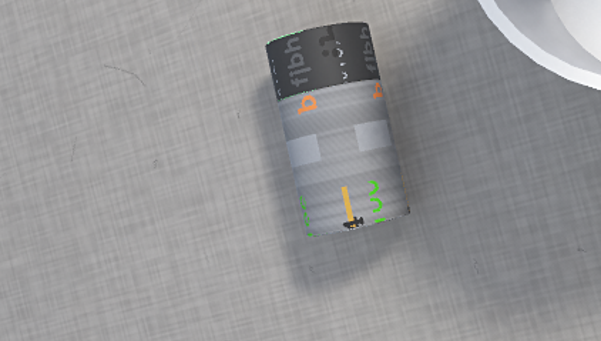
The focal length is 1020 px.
Operator: Give me the depth of the point at (386,264). Use a full sentence.
Robot: The distance from the camera to the point at (386,264) is 333 millimetres.
Operator: The battery at (336,127) — depth? Use a full sentence.
Robot: The battery at (336,127) is at a depth of 302 millimetres.
Operator: Calculate the distance from the point at (476,36) to the battery at (336,127). Use a full sentence.
Robot: In the real scene, the point at (476,36) and the battery at (336,127) are separated by 54 millimetres, point to point.
Operator: If you measured straight from the point at (594,267) to the point at (591,184) with a ruler, what would you get? Use a full sentence.
Robot: The distance of the point at (594,267) from the point at (591,184) is about 25 millimetres.
Operator: What's the range from the camera to the point at (591,184)? Use a full sentence.
Robot: The point at (591,184) sits 303 millimetres from the camera.
Operator: What's the distance to the point at (524,76) from the camera position? Use a full sentence.
Robot: The range from the camera to the point at (524,76) is 309 millimetres.
Operator: What is the distance between the camera and the point at (594,267)? Use a full sentence.
Robot: The camera sees the point at (594,267) at a depth of 305 millimetres.
